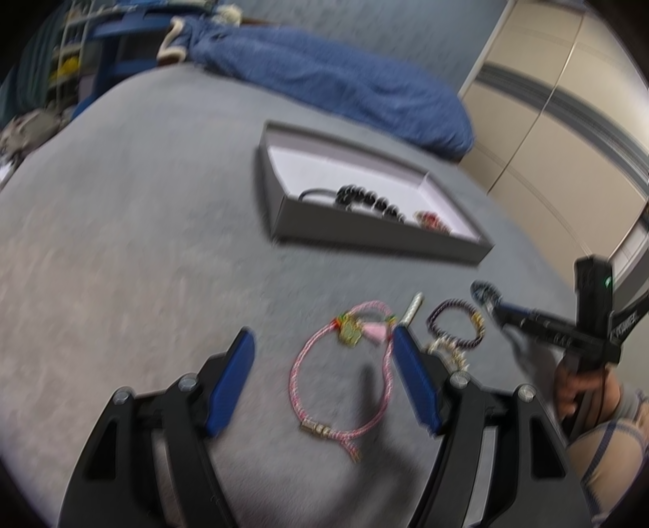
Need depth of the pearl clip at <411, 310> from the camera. Roughly 17.8 centimetres
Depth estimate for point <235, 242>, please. Roughly 16.3 centimetres
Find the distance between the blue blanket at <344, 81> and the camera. Roughly 76.1 centimetres
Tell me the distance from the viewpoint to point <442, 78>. Roughly 140.4 centimetres
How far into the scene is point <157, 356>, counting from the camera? Roughly 9.3 centimetres
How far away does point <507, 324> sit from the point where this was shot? Roughly 21.6 centimetres
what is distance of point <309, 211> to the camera Roughly 16.8 centimetres
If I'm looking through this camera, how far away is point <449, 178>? Roughly 70.4 centimetres
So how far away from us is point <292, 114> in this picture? Roughly 49.7 centimetres
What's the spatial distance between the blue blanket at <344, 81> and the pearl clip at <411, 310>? Roughly 94.8 centimetres
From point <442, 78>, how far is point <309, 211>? Roughly 215.4 centimetres
